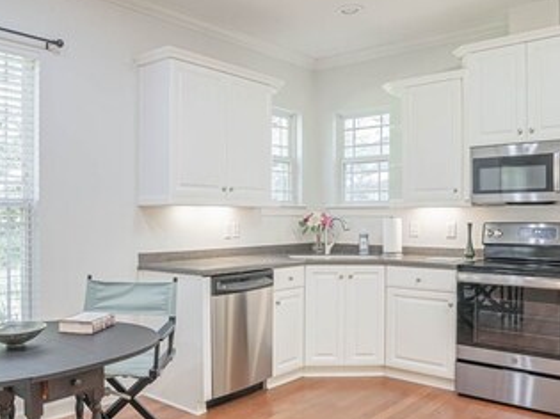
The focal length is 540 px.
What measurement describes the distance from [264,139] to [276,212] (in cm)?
90

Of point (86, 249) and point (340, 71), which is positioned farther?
point (340, 71)

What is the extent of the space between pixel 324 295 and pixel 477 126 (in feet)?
5.40

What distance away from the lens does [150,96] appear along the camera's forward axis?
364cm

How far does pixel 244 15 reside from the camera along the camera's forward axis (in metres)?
4.14

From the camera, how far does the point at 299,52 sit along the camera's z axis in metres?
5.17

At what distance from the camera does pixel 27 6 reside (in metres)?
3.06

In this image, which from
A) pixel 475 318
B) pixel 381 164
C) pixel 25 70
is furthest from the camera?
pixel 381 164

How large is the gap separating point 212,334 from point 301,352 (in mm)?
979

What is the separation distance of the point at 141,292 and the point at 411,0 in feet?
9.14

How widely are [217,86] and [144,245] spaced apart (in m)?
1.26

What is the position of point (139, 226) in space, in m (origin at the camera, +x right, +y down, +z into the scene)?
(-1.00, 0.12, 3.71)

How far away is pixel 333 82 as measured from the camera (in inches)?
211

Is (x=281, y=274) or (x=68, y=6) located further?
(x=281, y=274)

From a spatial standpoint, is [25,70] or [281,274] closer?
[25,70]

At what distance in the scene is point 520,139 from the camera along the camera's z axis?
3899 mm

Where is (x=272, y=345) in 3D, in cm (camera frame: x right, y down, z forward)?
(-7, 97, 385)

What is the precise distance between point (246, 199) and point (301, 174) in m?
1.28

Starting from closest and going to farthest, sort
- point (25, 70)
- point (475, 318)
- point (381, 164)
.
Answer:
1. point (25, 70)
2. point (475, 318)
3. point (381, 164)

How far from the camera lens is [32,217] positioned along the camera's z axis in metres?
3.06

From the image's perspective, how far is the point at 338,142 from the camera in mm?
5354

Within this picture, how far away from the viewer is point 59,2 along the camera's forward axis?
3233mm

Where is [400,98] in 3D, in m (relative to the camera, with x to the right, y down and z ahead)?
(0.96, -0.90, 4.58)
